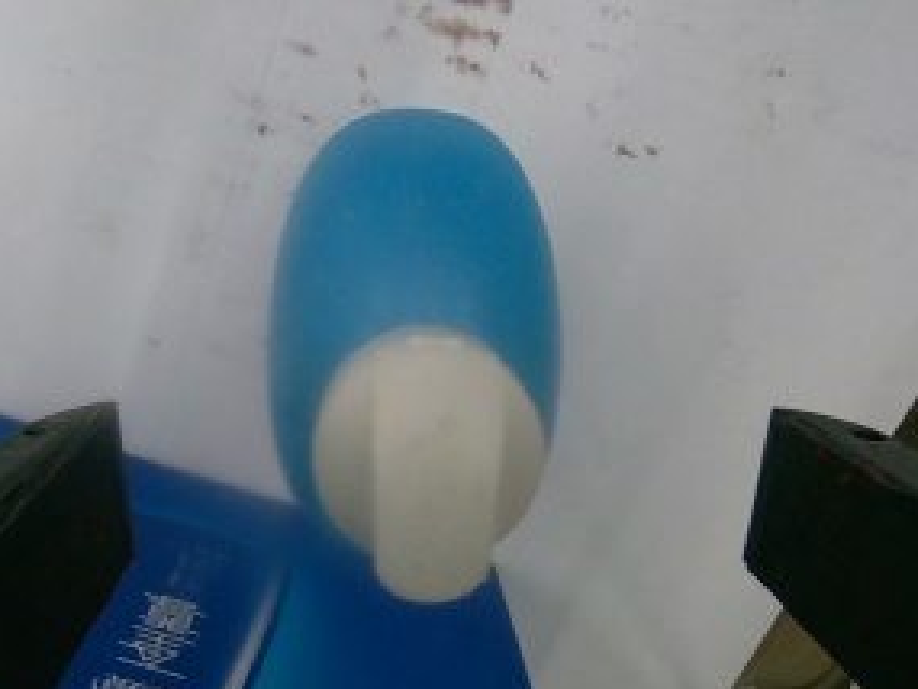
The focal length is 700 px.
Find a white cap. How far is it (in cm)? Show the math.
Location: (430, 449)
Edges: (366, 549), (487, 348)
Span in pixels = √((487 − 366)² + (549 − 348)²) = 235 px
Real span ≈ 3.2 cm
Distance from the camera = focal length × real span / span in pixels = 700 × 3.2 / 235 = 9.5 cm
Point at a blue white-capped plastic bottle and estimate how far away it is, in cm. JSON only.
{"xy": [410, 336], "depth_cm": 9.9}
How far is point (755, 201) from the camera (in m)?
0.28
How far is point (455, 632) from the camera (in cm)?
25.7
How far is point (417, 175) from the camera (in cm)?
11.4
